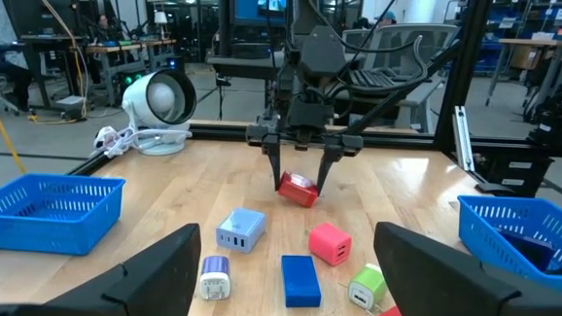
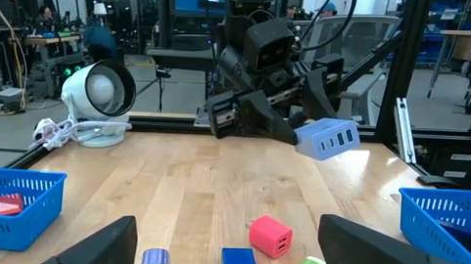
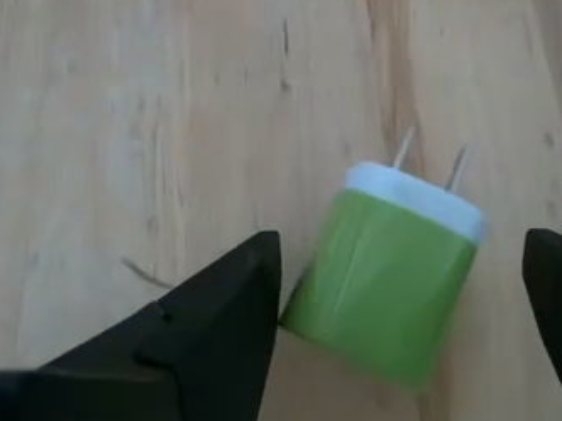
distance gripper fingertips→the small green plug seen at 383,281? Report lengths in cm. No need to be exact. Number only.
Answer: 2
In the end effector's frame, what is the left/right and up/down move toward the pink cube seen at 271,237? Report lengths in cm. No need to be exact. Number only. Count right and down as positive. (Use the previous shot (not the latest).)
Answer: [7, 14]
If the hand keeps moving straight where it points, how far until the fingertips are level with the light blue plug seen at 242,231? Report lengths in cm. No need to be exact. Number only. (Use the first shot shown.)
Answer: 24
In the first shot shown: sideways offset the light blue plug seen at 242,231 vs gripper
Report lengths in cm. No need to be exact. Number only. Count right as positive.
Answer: -3
